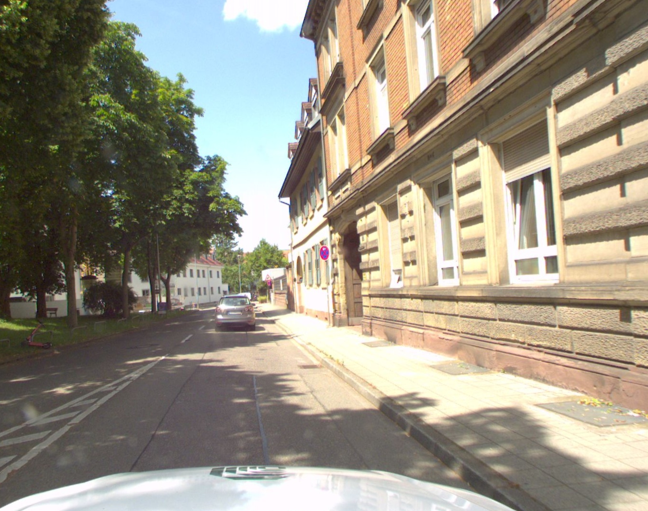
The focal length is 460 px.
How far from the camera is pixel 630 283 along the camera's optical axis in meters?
5.30

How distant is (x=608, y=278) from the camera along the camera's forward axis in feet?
18.5

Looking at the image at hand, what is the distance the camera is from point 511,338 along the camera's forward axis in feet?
24.1

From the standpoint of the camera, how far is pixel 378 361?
369 inches

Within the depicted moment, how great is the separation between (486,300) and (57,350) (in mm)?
13824

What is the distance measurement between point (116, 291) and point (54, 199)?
13.6m

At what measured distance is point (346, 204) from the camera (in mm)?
15535

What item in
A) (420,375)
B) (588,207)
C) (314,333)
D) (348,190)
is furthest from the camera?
(314,333)

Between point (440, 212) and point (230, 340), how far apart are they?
8.75m

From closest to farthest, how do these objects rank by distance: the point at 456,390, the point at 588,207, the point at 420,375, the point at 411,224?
the point at 588,207 < the point at 456,390 < the point at 420,375 < the point at 411,224

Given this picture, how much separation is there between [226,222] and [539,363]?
24882 millimetres

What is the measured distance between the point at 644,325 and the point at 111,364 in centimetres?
1003

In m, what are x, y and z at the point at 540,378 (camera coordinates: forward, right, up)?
(6.66, 2.77, -1.63)

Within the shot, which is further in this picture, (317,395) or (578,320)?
(317,395)

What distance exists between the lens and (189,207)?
28801mm

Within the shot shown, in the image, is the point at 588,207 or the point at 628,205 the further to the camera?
the point at 588,207

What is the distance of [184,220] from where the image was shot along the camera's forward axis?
28351 millimetres

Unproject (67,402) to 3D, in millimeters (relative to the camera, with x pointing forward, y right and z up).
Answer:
(6430, -3956, -2223)

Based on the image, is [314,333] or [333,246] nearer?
[314,333]

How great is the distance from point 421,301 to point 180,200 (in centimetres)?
2243

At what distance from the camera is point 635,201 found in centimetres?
530

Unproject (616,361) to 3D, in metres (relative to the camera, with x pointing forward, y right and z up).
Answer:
(5.55, 3.04, -1.14)

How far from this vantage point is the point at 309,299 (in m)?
25.6
